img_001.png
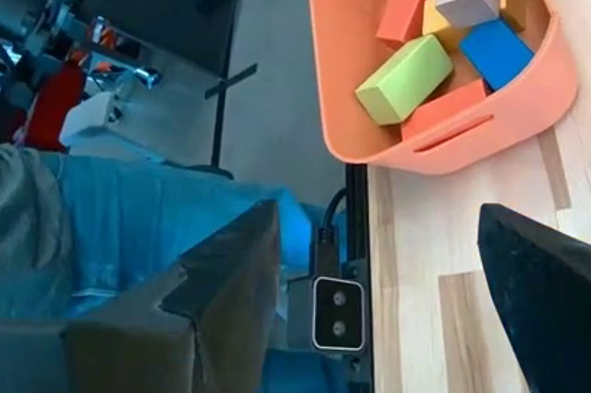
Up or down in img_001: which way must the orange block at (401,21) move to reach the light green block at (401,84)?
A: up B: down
B
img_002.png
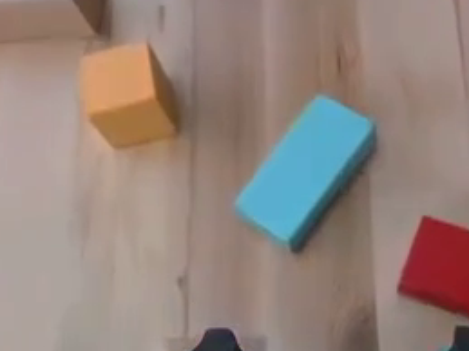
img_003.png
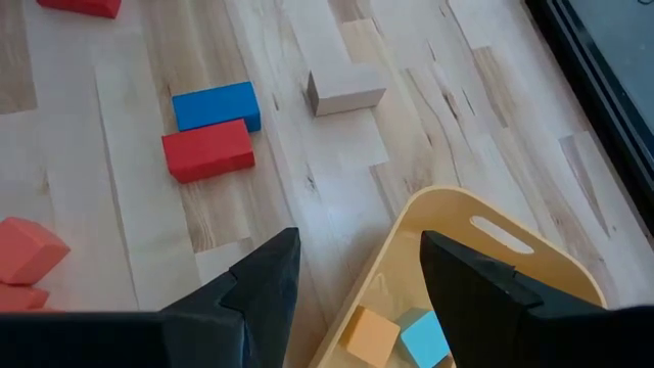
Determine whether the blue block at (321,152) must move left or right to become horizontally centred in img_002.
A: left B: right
A
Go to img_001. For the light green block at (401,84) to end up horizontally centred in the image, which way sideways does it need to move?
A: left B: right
A
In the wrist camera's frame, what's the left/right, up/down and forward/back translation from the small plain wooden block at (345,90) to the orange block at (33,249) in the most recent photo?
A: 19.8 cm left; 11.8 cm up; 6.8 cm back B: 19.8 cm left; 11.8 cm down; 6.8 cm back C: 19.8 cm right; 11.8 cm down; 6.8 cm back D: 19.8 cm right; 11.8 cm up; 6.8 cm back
B
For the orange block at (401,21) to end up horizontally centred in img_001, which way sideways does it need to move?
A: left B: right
A
